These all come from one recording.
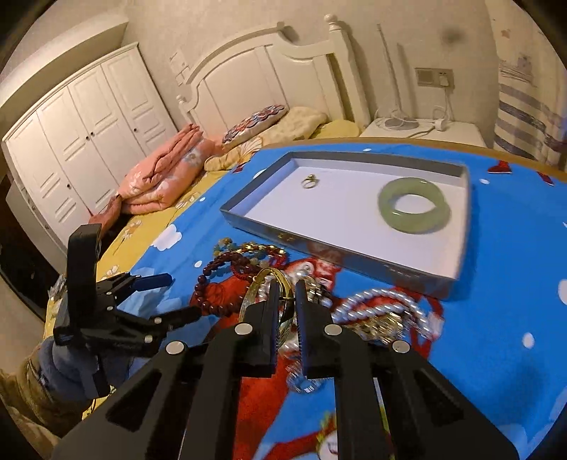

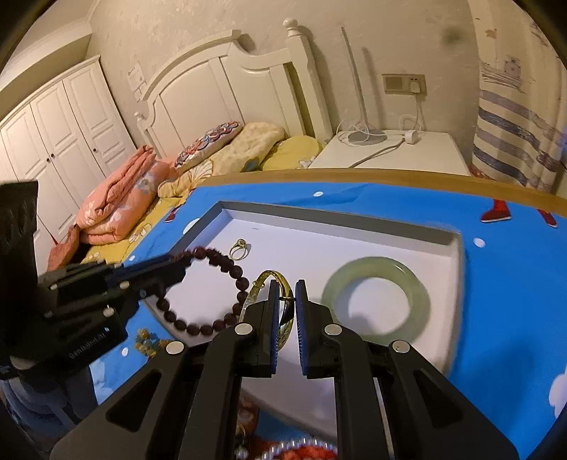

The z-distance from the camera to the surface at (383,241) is 19 centimetres.
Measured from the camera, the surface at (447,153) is 53 centimetres away.
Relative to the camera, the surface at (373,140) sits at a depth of 70 centimetres.
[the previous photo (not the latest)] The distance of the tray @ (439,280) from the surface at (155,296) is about 33 centimetres.
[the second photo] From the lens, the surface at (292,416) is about 11 centimetres away.
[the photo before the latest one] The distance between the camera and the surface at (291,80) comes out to 95 centimetres.
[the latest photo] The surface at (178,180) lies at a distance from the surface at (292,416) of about 101 centimetres.
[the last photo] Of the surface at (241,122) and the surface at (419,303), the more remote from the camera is the surface at (241,122).
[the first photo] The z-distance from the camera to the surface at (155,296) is 26 centimetres.
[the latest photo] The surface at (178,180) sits 91 centimetres from the camera.
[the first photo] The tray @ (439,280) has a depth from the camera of 12 centimetres.
